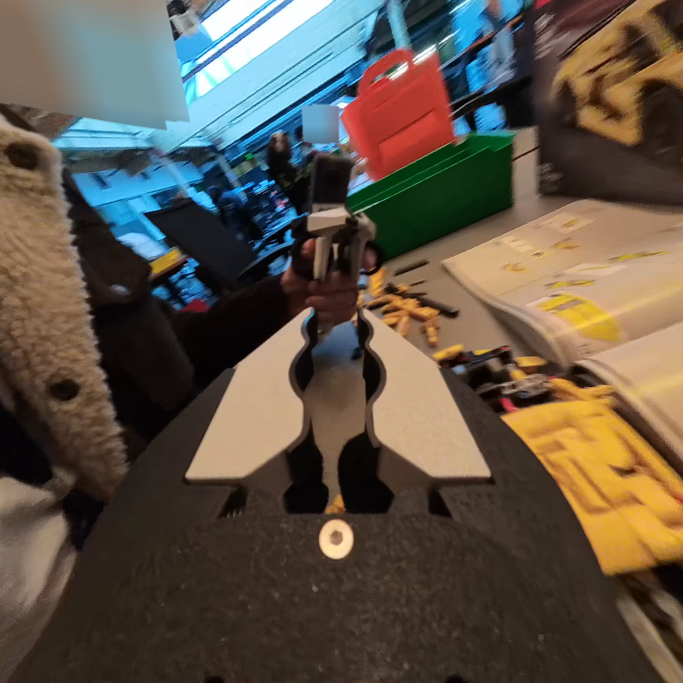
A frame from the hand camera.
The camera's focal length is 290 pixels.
Need the closer of the dark sleeve at (229,325) and the cream fleece coat at (40,295) to the camera.
=> The cream fleece coat.
Which of the two, the point at (402,334) or the point at (396,465), is further from the camera?
=> The point at (402,334).
What's the spatial distance between the point at (231,450) and the dark sleeve at (229,325)?
=> 36.3 cm.
Quick check: how far is the cream fleece coat at (40,295) from the point at (396,465)?
=> 23.8 cm.
How far does the point at (383,353) lie from the point of view of this shot?
=> 10.2 cm.
The point at (598,126) and the point at (231,450): which of them is farther from the lens?
=> The point at (598,126).
Which of the two, the point at (179,622) or the point at (21,443), is further from the camera?
=> The point at (21,443).
Report the point-to-point distance between the point at (402,334) and the point at (179,622).
=> 30.9 cm.
